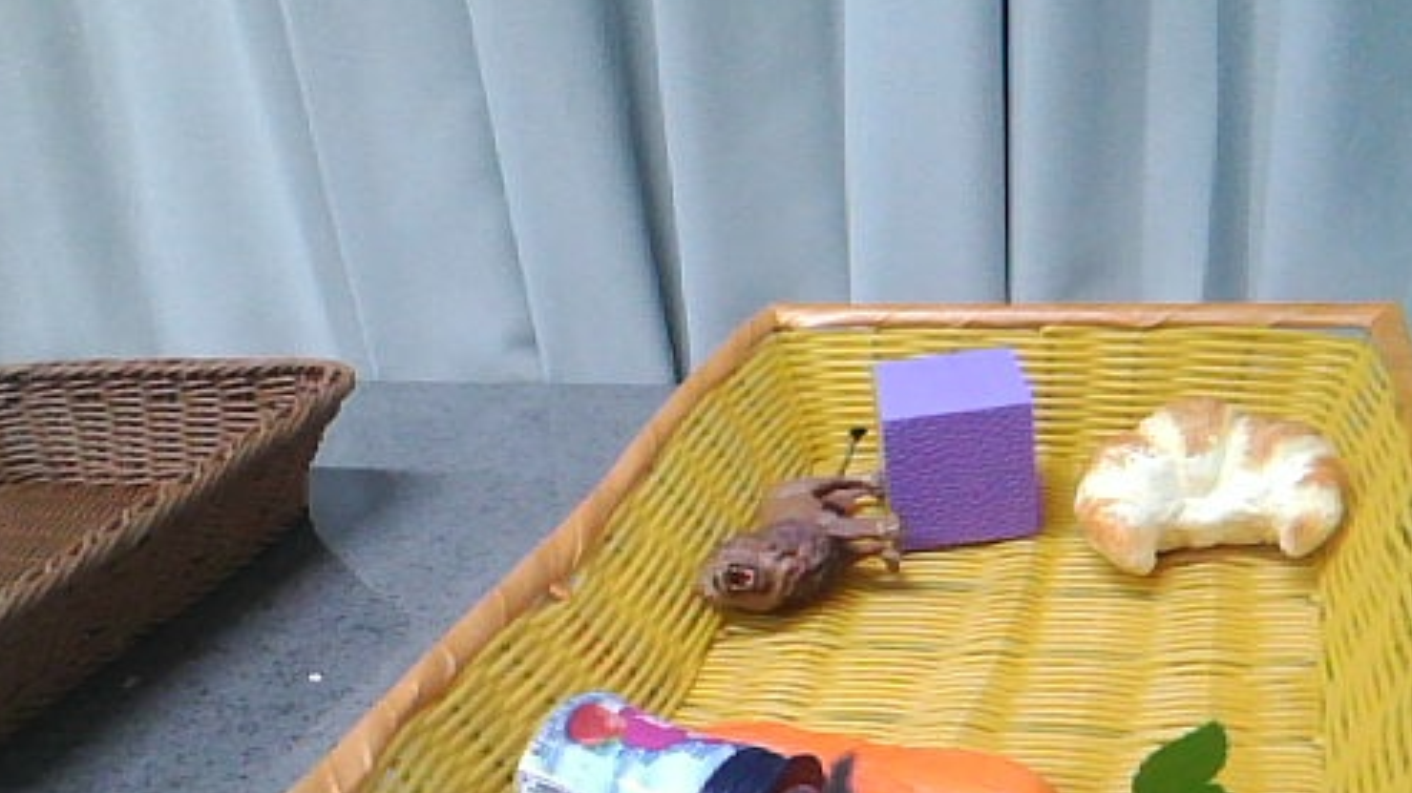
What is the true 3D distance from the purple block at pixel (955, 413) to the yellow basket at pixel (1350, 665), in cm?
17.2
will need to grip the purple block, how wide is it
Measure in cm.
5.9
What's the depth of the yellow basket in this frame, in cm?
44.5
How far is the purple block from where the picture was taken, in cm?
54.0
